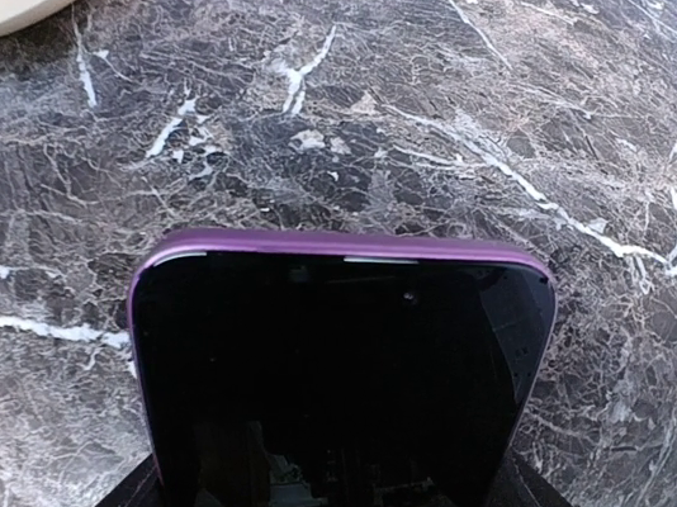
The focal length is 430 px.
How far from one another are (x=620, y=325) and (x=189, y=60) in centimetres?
26.7

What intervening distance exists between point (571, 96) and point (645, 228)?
0.296 feet

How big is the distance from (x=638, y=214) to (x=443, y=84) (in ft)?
0.437

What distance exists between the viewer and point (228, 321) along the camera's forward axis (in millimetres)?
67

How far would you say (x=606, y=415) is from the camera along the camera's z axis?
0.558ft

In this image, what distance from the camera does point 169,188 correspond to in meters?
0.191

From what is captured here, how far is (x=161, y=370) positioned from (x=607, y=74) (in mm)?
307

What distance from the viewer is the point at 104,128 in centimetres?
19.9

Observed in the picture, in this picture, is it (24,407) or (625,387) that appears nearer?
(24,407)

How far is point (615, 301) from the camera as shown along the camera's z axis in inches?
7.40

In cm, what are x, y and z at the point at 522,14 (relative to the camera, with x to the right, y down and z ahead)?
(12.7, -16.2, 24.8)

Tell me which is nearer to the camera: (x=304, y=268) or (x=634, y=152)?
(x=304, y=268)

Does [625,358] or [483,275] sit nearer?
[483,275]

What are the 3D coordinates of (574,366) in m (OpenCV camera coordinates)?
(0.110, 0.052, 0.177)

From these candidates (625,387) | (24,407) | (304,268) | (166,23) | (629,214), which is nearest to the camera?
(304,268)

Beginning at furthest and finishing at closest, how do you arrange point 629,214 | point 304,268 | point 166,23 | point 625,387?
point 166,23 > point 629,214 > point 625,387 > point 304,268

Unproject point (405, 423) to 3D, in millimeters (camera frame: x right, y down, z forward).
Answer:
(13, 33, 79)

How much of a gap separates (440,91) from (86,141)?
19.0 cm

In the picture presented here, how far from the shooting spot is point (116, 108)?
0.667 ft

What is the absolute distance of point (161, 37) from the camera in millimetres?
221

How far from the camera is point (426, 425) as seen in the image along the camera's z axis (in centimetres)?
7.9

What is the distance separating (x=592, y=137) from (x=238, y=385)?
0.785 ft

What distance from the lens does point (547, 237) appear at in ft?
0.643
